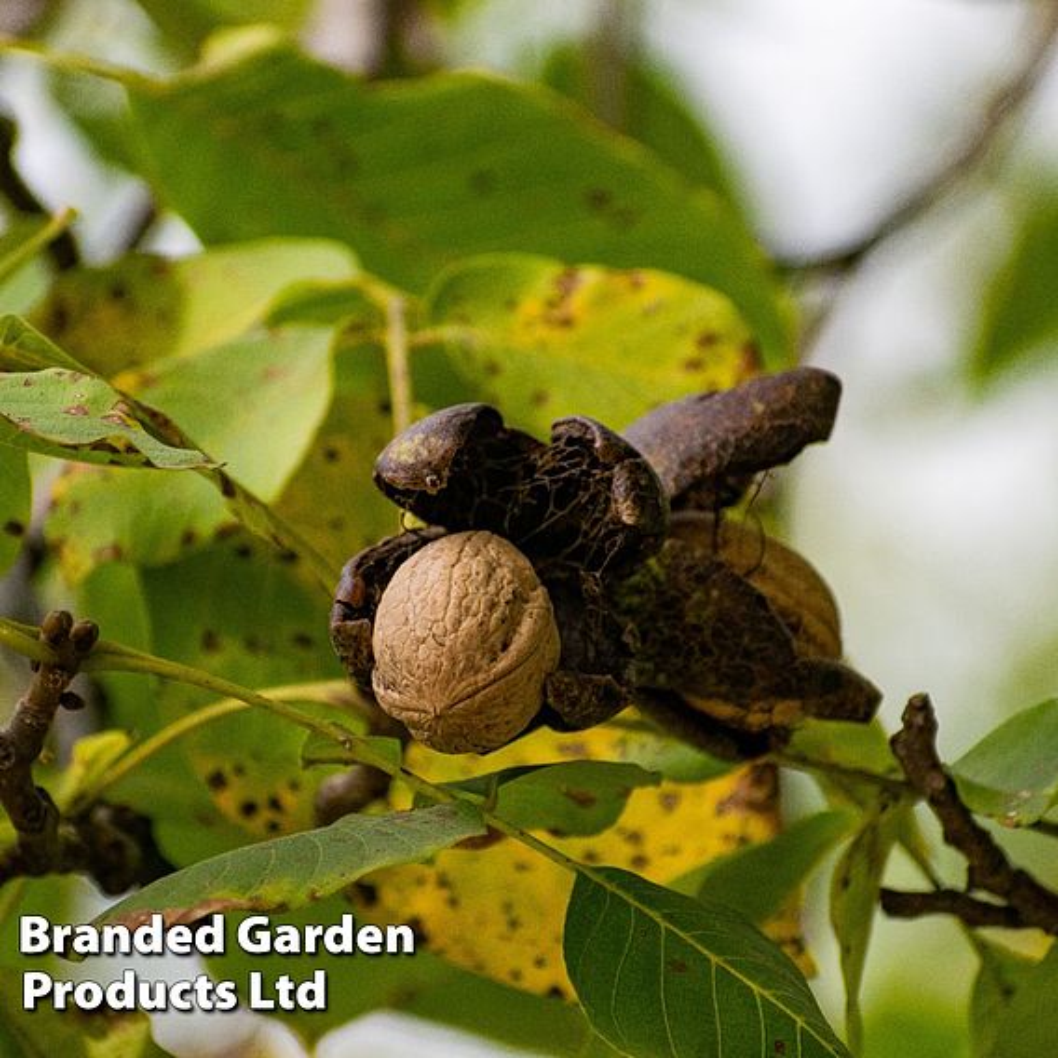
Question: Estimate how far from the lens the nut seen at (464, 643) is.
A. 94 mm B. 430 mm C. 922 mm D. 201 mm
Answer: B.

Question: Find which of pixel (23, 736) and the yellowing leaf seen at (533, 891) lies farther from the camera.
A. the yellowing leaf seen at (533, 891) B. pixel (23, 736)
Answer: A.

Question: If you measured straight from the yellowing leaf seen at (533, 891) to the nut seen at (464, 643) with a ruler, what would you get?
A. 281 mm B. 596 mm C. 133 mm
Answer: C.

